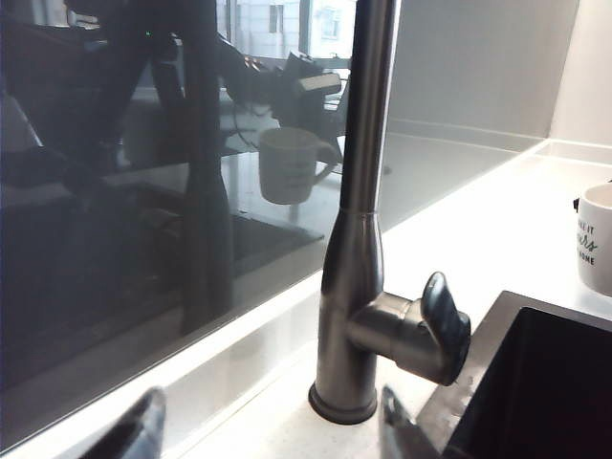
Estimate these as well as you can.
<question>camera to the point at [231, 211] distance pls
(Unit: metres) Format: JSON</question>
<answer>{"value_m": 0.280}</answer>
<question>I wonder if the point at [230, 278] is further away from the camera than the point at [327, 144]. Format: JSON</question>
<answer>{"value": false}</answer>
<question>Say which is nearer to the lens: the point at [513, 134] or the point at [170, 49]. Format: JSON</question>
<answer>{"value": "point at [170, 49]"}</answer>
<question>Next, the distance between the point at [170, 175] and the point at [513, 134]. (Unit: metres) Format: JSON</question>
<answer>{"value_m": 0.891}</answer>
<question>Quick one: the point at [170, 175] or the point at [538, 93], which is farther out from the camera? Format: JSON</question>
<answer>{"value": "point at [538, 93]"}</answer>
